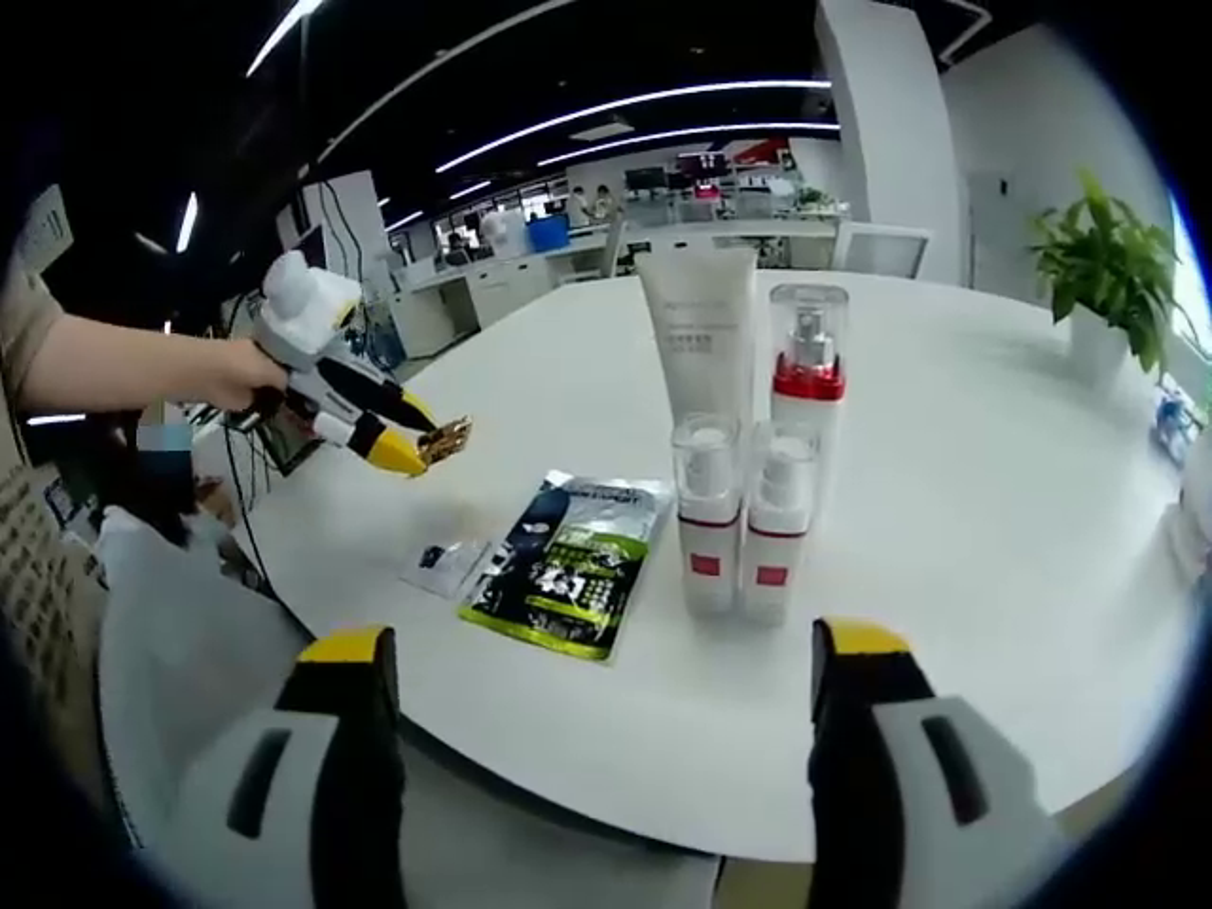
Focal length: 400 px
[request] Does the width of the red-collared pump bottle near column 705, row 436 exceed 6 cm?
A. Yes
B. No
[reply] B
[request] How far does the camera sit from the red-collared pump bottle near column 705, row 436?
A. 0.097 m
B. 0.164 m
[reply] B
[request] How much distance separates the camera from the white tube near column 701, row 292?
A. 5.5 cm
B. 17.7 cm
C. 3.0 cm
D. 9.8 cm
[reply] B
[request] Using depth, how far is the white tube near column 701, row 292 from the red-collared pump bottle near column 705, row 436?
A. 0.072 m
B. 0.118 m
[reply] A
